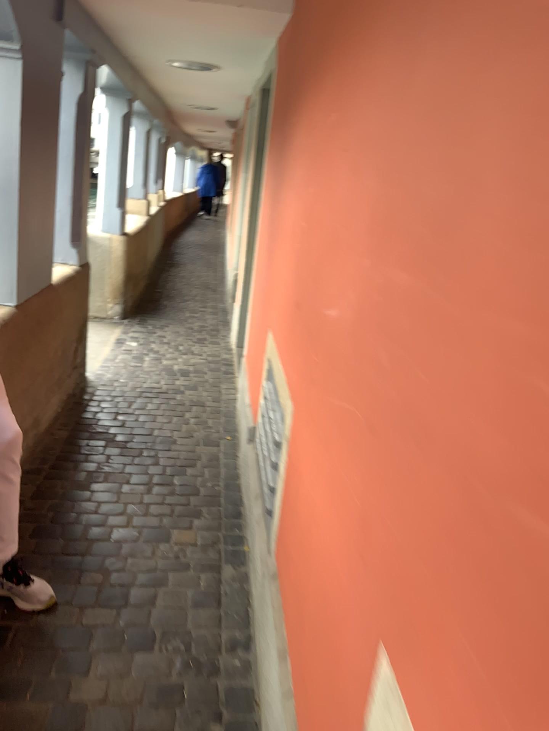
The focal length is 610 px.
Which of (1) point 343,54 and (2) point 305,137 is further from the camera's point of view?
(2) point 305,137

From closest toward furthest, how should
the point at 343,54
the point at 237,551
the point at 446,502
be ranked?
the point at 446,502, the point at 343,54, the point at 237,551

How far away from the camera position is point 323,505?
1156mm

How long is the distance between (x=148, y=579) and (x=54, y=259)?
1.75m

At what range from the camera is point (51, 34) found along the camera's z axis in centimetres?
238

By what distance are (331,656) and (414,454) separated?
1.57ft

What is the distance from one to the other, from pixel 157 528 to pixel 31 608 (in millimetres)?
610

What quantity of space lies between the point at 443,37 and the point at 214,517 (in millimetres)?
2057

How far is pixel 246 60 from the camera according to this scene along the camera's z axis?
12.7ft

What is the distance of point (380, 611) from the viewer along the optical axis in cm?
77

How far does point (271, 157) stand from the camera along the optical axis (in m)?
2.68

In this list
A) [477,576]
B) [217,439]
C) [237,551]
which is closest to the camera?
[477,576]

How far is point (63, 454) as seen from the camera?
113 inches

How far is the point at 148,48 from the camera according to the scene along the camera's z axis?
3.75 m

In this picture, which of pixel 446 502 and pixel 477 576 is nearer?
pixel 477 576

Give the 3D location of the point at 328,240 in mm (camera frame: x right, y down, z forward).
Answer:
(120, -256, 1331)

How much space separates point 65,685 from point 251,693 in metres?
0.49

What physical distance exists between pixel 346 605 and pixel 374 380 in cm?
35

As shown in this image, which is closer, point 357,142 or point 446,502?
point 446,502

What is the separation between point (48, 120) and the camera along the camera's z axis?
7.93 feet

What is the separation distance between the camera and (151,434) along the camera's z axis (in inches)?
126

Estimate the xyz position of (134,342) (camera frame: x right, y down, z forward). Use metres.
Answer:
(-1.07, -0.11, 4.73)

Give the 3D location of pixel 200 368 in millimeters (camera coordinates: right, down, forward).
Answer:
(-512, 76, 4273)
